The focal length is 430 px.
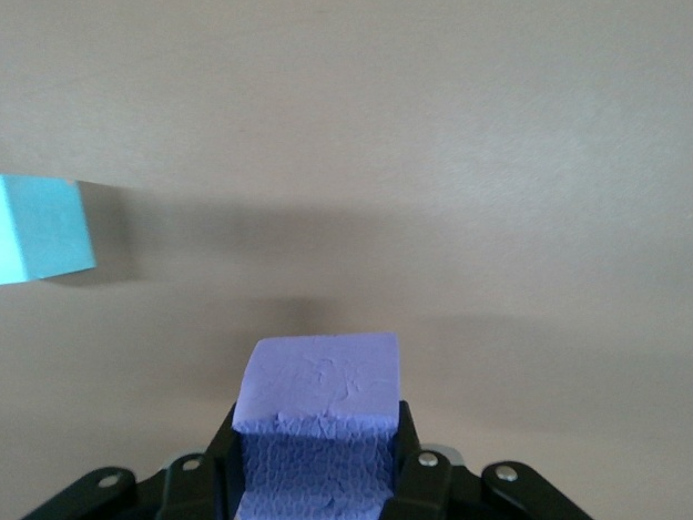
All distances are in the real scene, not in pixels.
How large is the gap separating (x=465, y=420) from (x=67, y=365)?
11.23 inches

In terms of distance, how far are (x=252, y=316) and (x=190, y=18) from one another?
0.191 meters

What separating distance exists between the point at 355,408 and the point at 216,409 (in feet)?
0.678

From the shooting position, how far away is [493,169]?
25.5cm

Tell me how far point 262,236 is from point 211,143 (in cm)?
6.7

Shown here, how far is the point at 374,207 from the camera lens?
267mm

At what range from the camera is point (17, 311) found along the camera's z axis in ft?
1.014

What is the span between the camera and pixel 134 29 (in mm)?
268

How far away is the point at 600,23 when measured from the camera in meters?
0.237

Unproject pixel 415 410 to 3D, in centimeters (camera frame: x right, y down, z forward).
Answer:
(4.6, 10.1, 28.4)

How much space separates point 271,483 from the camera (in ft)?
0.416

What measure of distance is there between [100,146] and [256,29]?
0.421 ft

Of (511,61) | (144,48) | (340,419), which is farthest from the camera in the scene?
(144,48)

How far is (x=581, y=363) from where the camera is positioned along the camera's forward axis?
26.7 cm

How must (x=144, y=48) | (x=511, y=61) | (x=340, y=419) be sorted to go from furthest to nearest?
(x=144, y=48), (x=511, y=61), (x=340, y=419)

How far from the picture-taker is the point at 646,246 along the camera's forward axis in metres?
0.252

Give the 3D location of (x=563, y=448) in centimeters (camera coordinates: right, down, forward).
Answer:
(14.2, 12.3, 27.6)

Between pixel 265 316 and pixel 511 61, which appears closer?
pixel 511 61

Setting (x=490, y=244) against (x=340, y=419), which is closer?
(x=340, y=419)

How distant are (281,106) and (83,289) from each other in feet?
0.617

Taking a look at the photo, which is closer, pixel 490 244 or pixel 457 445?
pixel 490 244

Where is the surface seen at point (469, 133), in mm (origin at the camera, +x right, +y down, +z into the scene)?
(73, -75, 254)

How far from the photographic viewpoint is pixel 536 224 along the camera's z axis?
25.7 centimetres
